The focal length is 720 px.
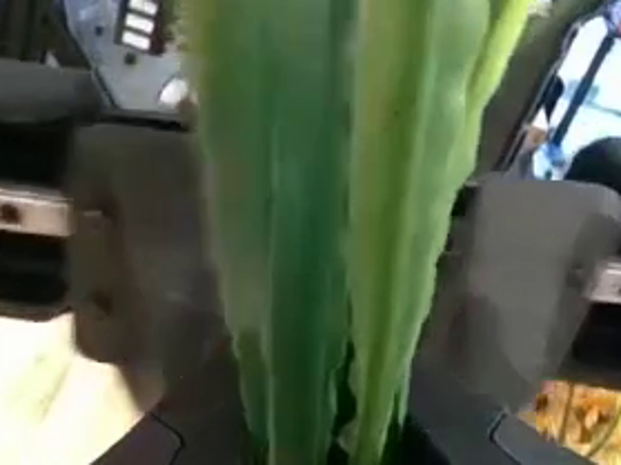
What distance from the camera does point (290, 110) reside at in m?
0.070

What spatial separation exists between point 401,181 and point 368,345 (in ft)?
0.059

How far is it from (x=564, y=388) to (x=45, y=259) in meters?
0.202

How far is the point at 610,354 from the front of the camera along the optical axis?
189mm

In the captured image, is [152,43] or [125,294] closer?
[125,294]

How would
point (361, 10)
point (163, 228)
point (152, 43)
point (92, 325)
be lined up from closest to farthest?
point (361, 10) → point (163, 228) → point (92, 325) → point (152, 43)

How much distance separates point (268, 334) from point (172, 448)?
0.053 feet

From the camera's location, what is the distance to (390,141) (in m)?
0.070

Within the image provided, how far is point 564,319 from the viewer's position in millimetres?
147

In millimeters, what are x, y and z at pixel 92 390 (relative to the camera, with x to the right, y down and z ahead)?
(-164, 118, 527)

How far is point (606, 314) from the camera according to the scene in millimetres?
188

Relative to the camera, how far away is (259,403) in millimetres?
80

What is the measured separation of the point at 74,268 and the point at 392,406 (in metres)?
0.096

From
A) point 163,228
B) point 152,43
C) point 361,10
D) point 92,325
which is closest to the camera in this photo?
point 361,10

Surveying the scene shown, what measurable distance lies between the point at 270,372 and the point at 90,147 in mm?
79

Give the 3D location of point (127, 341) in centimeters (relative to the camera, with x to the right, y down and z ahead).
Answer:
(-3.8, 2.2, 14.6)

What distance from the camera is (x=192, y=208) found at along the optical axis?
13.7 cm

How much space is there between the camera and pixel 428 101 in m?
0.070

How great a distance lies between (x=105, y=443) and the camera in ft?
1.605

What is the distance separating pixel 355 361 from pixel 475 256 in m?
0.069

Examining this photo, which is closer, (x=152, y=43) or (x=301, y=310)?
(x=301, y=310)

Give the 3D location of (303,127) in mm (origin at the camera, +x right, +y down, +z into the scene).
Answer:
(-1, -10, 70)
